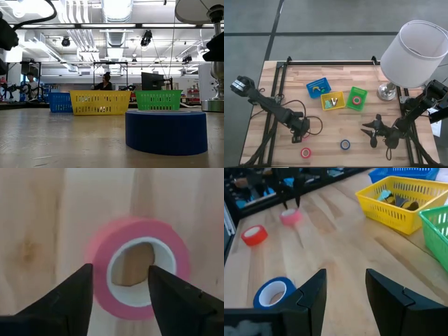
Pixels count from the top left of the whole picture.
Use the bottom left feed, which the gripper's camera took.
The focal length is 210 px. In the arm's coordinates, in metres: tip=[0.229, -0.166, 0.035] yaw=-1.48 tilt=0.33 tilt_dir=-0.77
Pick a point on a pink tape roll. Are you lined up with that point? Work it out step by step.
Pink tape roll: at (139, 269)
Going straight down, the gripper lands at: (113, 266)
Offset right in the picture ≈ 0.026 m
Offset up in the picture ≈ -0.009 m
Picture right, in the arm's axes = (cos(yaw), sin(yaw)) = (cos(-1.48), sin(-1.48)) = (0.091, -0.996)
Picture up, in the arm's axes = (-sin(yaw), cos(yaw)) = (0.996, 0.091)
Move = offset right * picture right + offset up * picture up = 0.026 * (0.091, -0.996) + (-0.009) * (0.996, 0.091) = (-0.007, -0.027) m
Target = tip + move = (0.229, -0.166) + (-0.007, -0.027) = (0.222, -0.193) m
Length of the move = sqrt((-0.007)^2 + (-0.027)^2) = 0.028 m
Lined up (within 0.02 m)? 0.028 >= 0.02, so no
